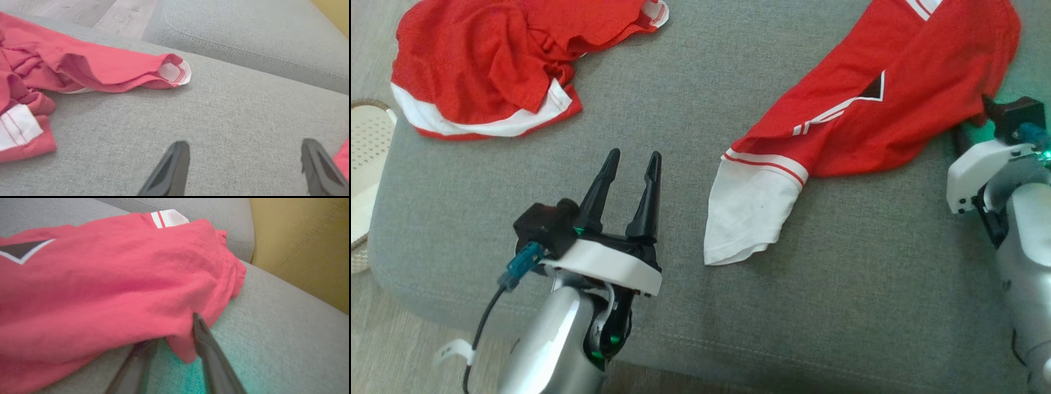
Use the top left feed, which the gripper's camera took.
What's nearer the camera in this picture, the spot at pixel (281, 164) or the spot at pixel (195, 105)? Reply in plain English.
Going with the spot at pixel (281, 164).
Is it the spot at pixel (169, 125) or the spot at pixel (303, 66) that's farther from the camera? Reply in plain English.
It's the spot at pixel (303, 66).
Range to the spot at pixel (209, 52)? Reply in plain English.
56.5 cm.
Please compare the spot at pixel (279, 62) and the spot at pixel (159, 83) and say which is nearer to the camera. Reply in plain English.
That's the spot at pixel (159, 83).
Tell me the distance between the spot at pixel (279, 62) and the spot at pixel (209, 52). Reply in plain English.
Roughly 14.6 cm in a straight line.
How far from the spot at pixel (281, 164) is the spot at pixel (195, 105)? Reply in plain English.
About 10.4 cm, straight-line.
